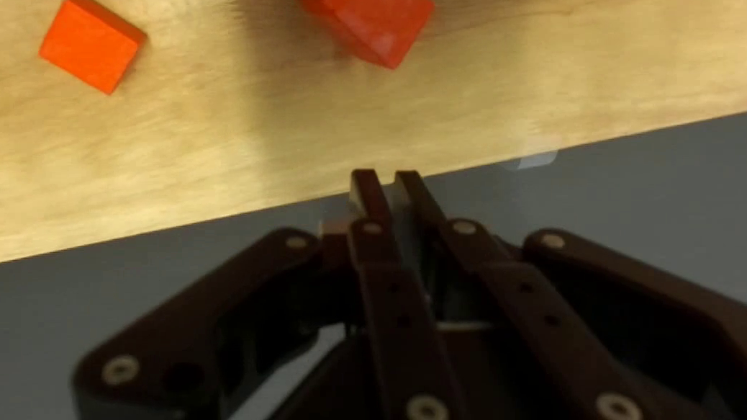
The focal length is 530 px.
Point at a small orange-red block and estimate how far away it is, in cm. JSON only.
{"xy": [91, 44], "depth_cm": 21.4}
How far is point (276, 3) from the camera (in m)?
0.227
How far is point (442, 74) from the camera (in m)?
0.249
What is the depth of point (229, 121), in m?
0.254
